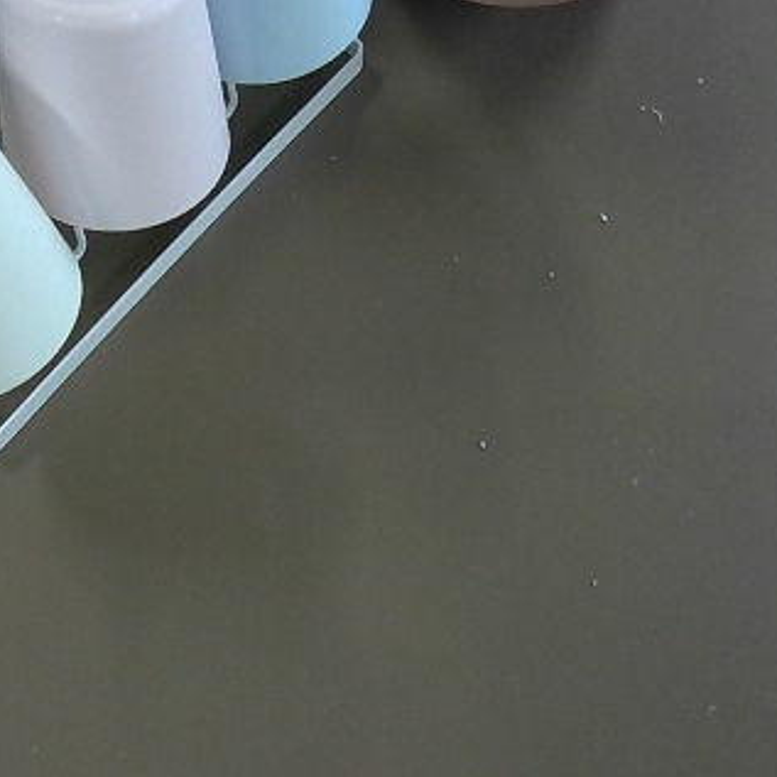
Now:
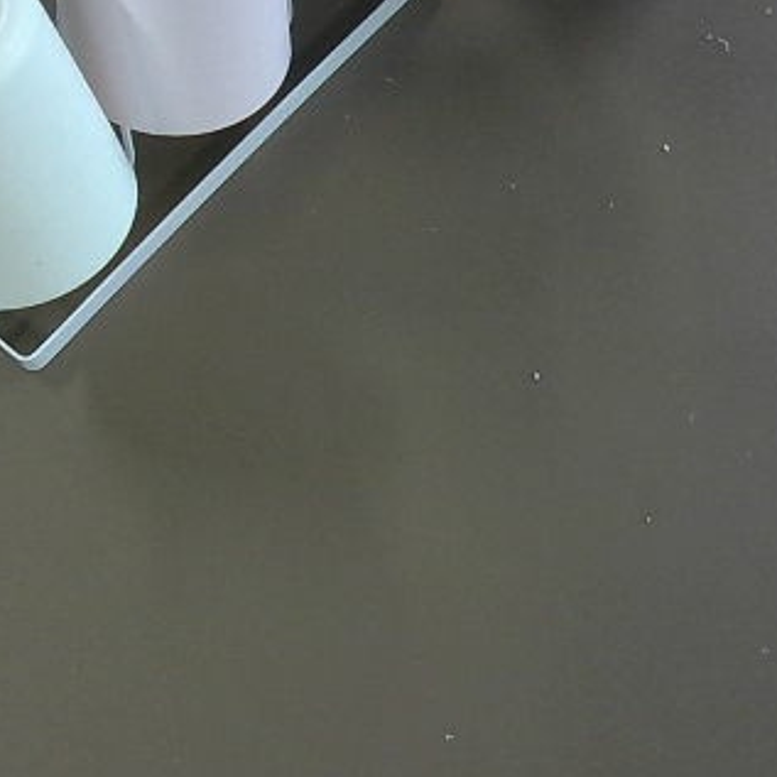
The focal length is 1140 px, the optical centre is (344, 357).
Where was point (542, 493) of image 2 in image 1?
[490, 561]
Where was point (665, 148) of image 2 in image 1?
[603, 218]
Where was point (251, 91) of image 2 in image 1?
[190, 188]
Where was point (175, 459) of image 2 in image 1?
[130, 538]
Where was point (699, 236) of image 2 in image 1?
[638, 303]
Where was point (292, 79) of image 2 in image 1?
[236, 165]
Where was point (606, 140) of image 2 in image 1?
[546, 212]
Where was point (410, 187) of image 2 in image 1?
[356, 263]
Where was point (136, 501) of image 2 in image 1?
[93, 581]
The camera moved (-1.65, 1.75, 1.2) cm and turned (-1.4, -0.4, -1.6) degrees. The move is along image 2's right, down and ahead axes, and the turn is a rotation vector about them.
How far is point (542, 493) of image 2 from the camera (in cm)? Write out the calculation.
Match in image 1: (490, 561)
Lens distortion: small
Without the rotation = (490, 561) rotated by (1.4, 0.4, 1.6) degrees = (492, 537)
Shift in x = 492 - 542 = -50 px
Pixels from centre = 492 - 344 = 148 px
Depth = (focal length * move right - pixels from centre * move ahead) / shift = (1140 * (-1.65) - 148 * 1.2) / (-50) = (-1881 - 177.6) / (-50) = -2058.6 / (-50) = 41.2 cm
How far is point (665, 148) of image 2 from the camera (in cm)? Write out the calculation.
Match in image 1: (603, 218)
Lens distortion: small
Without the rotation = (603, 218) rotated by (1.4, 0.4, 1.6) degrees = (616, 197)
Shift in x = 616 - 665 = -49 px
Pixels from centre = 616 - 344 = 272 px
Depth = (focal length * move right - pixels from centre * move ahead) / shift = (1140 * (-1.65) - 272 * 1.2) / (-49) = (-1881 - 326.4) / (-49) = -2207.4 / (-49) = 45.0 cm
